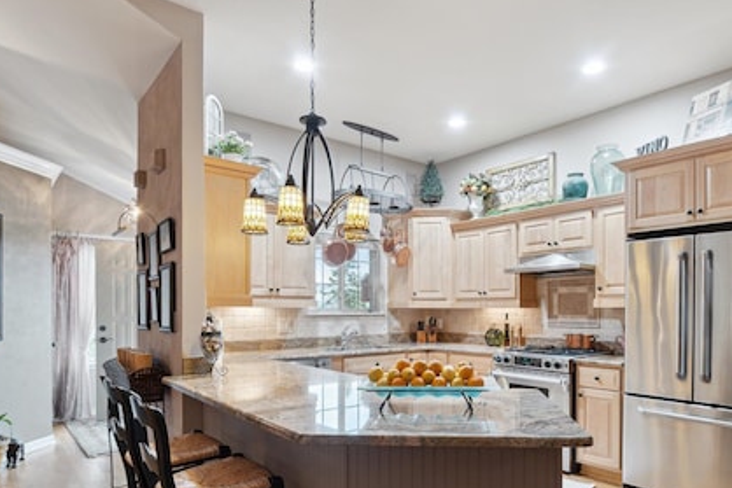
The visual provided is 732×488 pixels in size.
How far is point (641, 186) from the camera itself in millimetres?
3511

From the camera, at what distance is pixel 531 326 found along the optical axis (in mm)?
4932

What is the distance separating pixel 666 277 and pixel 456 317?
2759mm

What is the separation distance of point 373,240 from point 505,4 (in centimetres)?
317

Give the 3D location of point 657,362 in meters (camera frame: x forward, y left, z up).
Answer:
(3.24, -1.96, -0.80)

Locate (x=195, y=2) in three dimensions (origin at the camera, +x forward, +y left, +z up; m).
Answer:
(3.18, 0.93, 1.34)

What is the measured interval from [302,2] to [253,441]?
7.78 feet

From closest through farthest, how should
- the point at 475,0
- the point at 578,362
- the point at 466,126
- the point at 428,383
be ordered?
the point at 428,383 < the point at 475,0 < the point at 578,362 < the point at 466,126

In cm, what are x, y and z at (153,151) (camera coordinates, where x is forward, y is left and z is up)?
(388, 145, 63)

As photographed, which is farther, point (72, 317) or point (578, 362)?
point (72, 317)

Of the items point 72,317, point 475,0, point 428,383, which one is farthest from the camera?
point 72,317

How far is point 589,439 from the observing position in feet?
4.69

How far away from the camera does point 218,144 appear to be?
3614 millimetres

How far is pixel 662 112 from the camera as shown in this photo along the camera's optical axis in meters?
4.06

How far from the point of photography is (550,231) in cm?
447

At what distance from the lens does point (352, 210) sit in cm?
277

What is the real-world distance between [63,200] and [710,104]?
22.3ft

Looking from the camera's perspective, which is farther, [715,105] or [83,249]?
[83,249]

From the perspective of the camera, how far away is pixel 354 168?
222 inches

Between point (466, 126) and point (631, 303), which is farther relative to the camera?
point (466, 126)

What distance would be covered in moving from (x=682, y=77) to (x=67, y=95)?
15.4 ft

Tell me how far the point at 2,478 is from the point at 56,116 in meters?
2.99

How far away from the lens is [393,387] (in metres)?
2.00
